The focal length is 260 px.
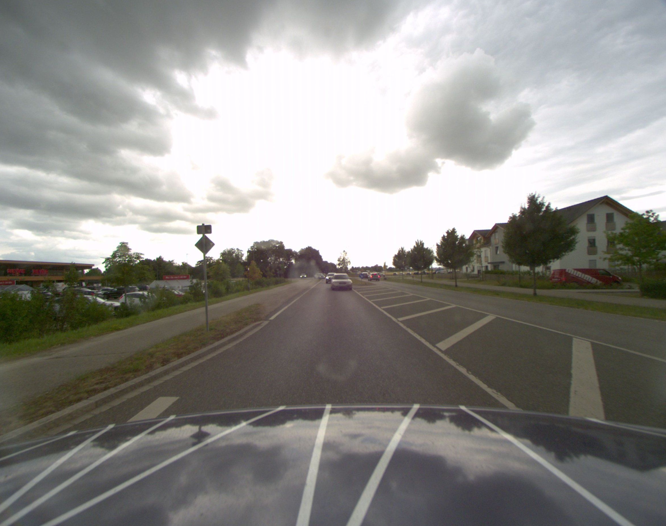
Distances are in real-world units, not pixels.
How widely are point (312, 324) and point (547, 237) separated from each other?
56.2 ft

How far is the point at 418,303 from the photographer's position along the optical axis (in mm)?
12976

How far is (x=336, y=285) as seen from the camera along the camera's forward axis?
22072 mm

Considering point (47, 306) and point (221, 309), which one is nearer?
point (47, 306)

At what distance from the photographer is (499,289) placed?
1027 inches

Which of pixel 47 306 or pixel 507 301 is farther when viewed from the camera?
pixel 507 301

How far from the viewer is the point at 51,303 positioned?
9872 millimetres

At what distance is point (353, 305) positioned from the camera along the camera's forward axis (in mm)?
12615

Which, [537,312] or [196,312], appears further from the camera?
[196,312]

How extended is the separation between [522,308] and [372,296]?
8.25 m

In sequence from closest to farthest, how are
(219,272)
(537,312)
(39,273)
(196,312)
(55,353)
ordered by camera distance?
(55,353)
(537,312)
(196,312)
(219,272)
(39,273)

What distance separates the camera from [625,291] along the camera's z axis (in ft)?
67.7

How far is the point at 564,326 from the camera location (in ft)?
24.3

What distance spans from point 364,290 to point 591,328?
15.6 meters

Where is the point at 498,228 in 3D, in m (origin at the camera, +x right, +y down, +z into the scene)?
(28.20, -5.73, 45.08)

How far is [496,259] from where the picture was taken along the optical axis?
45.8 metres

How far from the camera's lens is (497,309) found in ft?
35.9

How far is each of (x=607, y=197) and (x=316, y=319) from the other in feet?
138

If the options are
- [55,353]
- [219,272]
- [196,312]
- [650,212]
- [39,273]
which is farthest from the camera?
[39,273]

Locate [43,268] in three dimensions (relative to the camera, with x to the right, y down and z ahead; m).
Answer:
(-75.46, 1.52, 66.54)

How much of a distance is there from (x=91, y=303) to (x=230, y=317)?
8267mm

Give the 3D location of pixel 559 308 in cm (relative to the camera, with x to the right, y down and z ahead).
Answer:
(949, 195, 1100)

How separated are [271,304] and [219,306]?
3546mm
